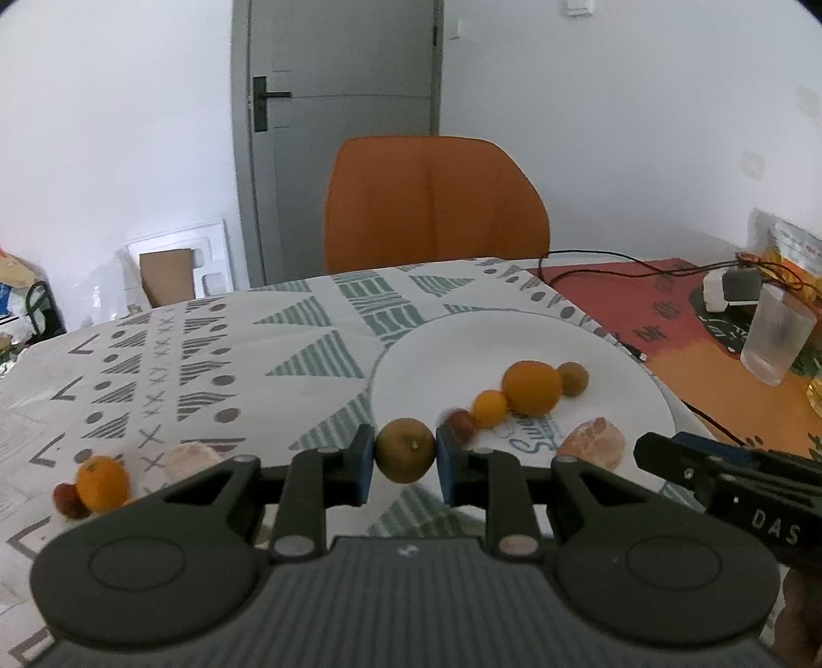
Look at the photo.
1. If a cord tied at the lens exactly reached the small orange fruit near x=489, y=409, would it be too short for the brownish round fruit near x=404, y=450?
no
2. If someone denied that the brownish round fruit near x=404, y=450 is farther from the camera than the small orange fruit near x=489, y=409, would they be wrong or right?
right
